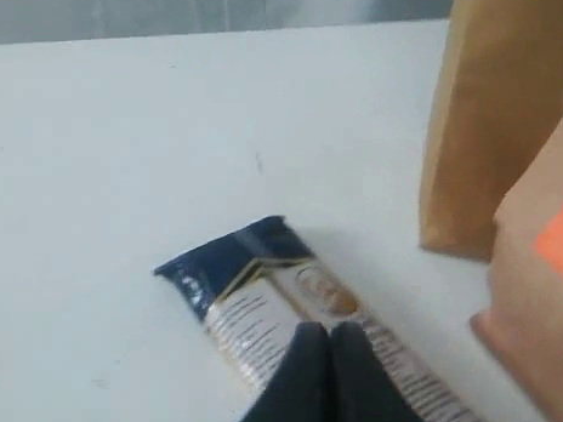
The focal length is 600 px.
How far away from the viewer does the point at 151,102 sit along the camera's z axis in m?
0.58

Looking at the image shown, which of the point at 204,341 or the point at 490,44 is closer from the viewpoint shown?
the point at 490,44

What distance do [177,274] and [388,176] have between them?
20.7cm

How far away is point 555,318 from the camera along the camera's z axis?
286mm

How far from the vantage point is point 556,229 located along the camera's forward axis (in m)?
0.28

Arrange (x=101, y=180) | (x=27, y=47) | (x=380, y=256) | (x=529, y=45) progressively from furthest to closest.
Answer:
(x=27, y=47)
(x=101, y=180)
(x=380, y=256)
(x=529, y=45)

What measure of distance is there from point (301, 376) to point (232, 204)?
1.240ft

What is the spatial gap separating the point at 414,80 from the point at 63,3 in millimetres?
431

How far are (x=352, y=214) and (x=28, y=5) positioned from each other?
1.664 ft

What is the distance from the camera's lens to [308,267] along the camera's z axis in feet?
1.24

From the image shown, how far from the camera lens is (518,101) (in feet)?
1.05

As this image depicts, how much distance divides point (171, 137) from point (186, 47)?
177 millimetres

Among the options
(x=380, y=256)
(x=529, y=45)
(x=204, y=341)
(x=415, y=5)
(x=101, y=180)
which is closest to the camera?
(x=529, y=45)

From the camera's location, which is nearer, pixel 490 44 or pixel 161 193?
pixel 490 44

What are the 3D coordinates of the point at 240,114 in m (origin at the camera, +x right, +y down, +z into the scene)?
(-0.038, -0.091, 0.568)

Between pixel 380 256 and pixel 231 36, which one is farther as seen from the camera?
pixel 231 36

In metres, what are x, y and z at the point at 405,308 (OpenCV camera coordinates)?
(0.081, 0.064, 0.385)

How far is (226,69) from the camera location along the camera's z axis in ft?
2.09

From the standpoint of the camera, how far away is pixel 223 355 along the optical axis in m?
0.36

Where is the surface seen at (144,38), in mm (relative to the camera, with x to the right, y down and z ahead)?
(-153, -195, 688)

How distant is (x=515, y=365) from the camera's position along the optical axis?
0.34 metres

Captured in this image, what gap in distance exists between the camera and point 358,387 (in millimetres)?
90

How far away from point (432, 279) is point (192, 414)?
181 mm
